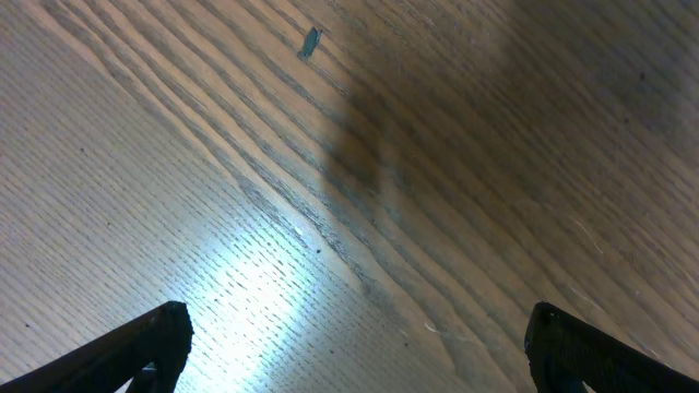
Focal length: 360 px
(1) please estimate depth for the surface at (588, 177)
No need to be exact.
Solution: Roughly 166 mm.
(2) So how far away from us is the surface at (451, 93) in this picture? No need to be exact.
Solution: Looks like 164 mm.
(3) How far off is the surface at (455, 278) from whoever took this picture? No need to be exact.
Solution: Approximately 176 mm.
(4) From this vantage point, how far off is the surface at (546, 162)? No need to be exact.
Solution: It's 166 mm away.
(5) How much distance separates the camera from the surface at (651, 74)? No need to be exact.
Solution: Roughly 159 mm.
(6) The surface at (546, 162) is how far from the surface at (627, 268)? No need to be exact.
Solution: About 67 mm.
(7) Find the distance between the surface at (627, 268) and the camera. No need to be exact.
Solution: Depth: 171 mm.
